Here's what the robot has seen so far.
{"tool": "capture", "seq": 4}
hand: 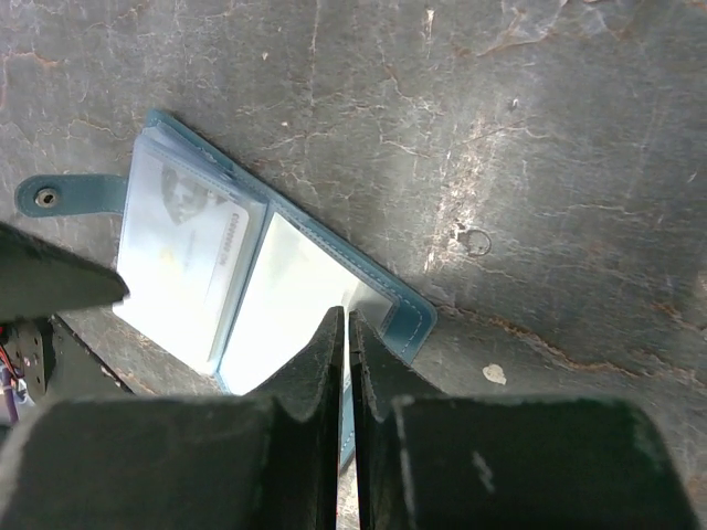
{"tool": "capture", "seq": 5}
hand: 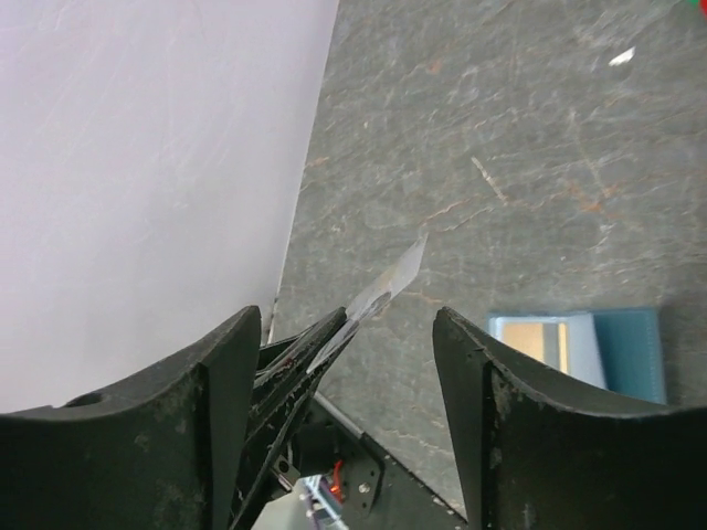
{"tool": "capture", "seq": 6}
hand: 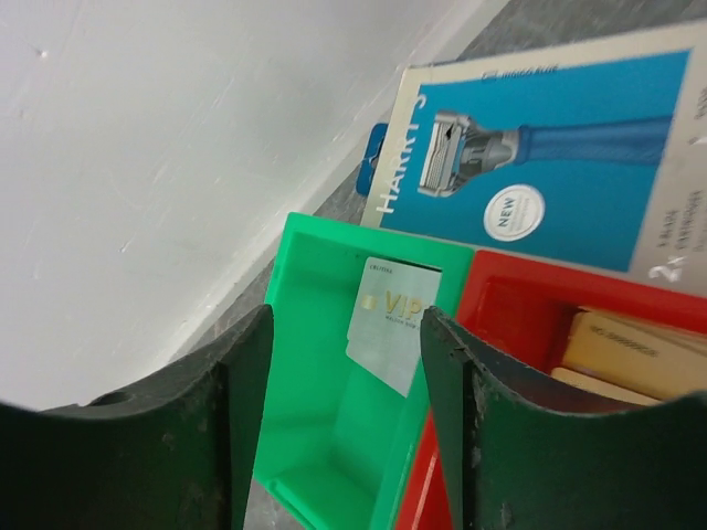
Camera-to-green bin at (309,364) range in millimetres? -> ~266 mm
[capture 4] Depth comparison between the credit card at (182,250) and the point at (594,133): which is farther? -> the credit card at (182,250)
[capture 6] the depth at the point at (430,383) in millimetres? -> ~136 mm
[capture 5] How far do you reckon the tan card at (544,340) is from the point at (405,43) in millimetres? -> ~401 mm
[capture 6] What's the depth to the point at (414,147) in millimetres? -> ~254 mm
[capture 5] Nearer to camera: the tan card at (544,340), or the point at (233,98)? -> the tan card at (544,340)
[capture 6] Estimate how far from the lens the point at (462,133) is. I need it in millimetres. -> ~235 mm
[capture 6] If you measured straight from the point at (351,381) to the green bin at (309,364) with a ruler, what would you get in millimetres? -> ~37 mm
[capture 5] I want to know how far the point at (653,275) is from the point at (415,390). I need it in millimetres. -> ~251 mm
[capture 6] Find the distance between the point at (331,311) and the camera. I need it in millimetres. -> ~269 mm
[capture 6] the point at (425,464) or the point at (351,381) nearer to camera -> the point at (425,464)
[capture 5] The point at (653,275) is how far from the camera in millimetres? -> ~298 mm
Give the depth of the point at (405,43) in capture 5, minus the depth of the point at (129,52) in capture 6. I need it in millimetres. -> 289 mm
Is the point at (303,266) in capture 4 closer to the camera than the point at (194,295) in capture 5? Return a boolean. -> true
